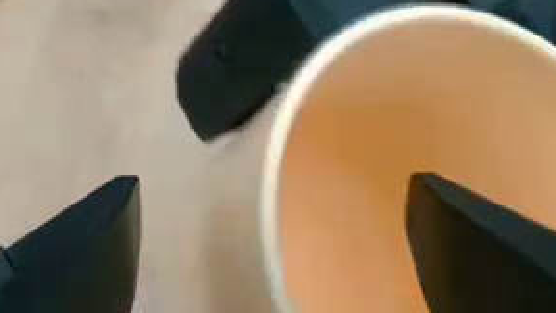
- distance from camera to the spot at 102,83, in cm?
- Approx. 41.6 cm
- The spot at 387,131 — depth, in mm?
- Approx. 151 mm
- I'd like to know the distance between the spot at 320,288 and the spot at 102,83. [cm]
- Approx. 30.1 cm
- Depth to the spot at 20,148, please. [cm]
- Approx. 37.6 cm
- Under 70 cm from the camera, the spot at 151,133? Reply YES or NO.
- YES
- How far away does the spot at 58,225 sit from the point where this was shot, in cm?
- Approx. 8.1 cm
